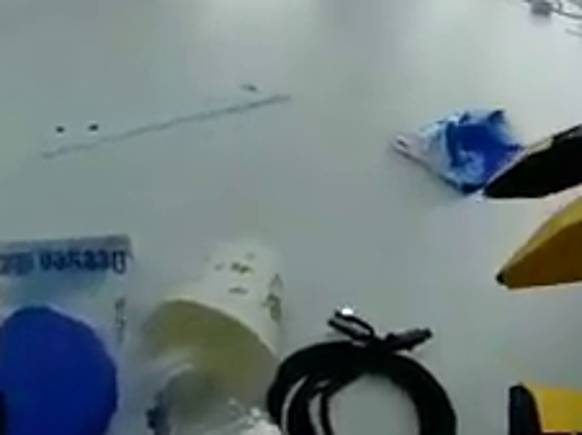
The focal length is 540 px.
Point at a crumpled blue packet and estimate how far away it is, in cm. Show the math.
Position in the image: (462, 150)
Edge pixels: (445, 116), (475, 191)
Size in pixels = √((475 - 445)² + (191 - 116)²) = 81 px
Real size ≈ 7.9 cm
Distance from the camera = focal length × real size / size in pixels = 540 × 7.9 / 81 = 52.7 cm
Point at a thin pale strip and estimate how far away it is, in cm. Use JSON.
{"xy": [163, 122], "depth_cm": 55.0}
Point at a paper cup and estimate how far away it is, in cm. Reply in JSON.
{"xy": [220, 310], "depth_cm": 25.4}
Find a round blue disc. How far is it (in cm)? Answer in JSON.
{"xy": [47, 395], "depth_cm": 25.9}
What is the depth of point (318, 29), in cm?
85.7
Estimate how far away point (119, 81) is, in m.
0.628
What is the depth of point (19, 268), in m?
0.325
